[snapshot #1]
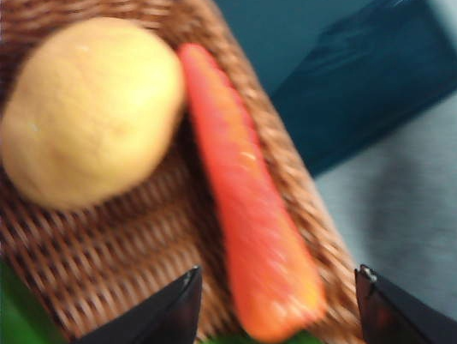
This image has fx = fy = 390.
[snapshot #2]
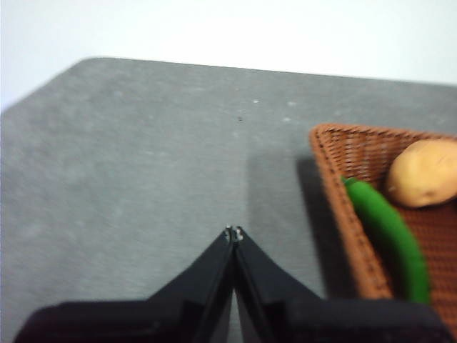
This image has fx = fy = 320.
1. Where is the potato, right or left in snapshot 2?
right
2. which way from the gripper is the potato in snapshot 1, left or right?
left
